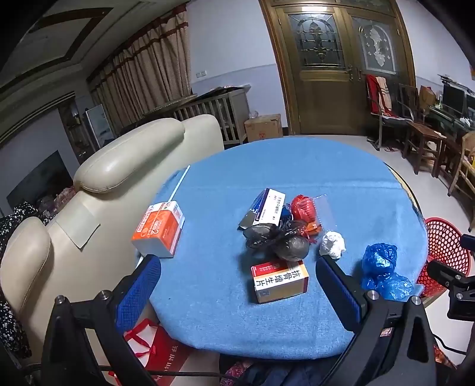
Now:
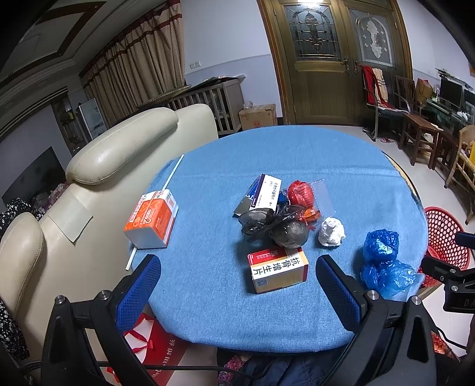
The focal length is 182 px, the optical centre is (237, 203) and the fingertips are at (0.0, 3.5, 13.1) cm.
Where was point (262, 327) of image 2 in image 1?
[263, 334]
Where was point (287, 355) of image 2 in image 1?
[287, 362]
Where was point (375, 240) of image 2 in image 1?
[374, 253]
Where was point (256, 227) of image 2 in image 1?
[259, 241]
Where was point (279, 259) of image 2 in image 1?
[281, 271]
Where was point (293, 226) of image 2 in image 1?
[294, 241]
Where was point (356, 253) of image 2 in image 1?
[356, 265]
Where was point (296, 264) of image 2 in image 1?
[297, 277]
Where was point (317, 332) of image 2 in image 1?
[316, 341]
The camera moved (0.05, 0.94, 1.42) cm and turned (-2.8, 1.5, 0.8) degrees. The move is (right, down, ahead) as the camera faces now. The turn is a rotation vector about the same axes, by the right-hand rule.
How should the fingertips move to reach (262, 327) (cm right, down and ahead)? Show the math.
Same point in image 1: (263, 334)
Lens distortion: too large to triangulate
Depth ≈ 21.1 cm
Right of the camera ≈ 3.5 cm
Down from the camera ≈ 17.3 cm
From the fingertips = (right, down, depth) - fingertips = (3.5, 17.3, 21.1) - (0.0, 3.5, 13.1) = (3.5, 13.8, 8.0) cm
Between the fingers? no
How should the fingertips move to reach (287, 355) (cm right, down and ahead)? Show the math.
Same point in image 1: (287, 362)
Lens distortion: too large to triangulate
Depth ≈ 20.3 cm
Right of the camera ≈ 7.9 cm
Down from the camera ≈ 23.8 cm
From the fingertips = (right, down, depth) - fingertips = (7.9, 23.8, 20.3) - (0.0, 3.5, 13.1) = (7.9, 20.3, 7.2) cm
Between the fingers? no
